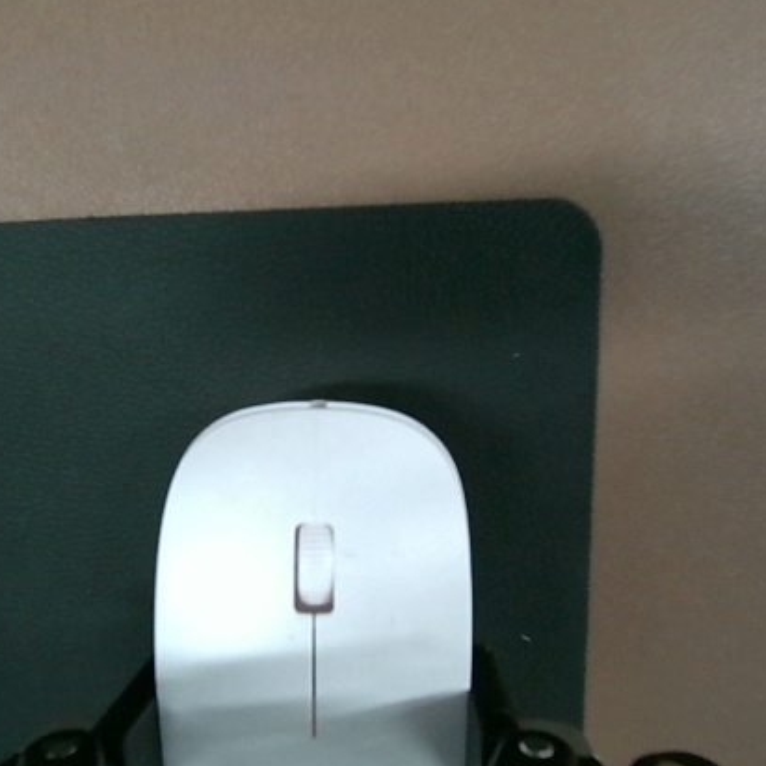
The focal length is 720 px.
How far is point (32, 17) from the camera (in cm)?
14.5
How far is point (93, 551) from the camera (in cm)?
16.9
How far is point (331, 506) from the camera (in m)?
0.125
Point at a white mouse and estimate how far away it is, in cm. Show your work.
Pixel: (313, 595)
Opposite edges: (155, 635), (471, 635)
Span in pixels = 471 − 155 = 316 px
True span ≈ 5.6 cm
Depth = focal length × true span / span in pixels = 720 × 5.6 / 316 = 12.8 cm
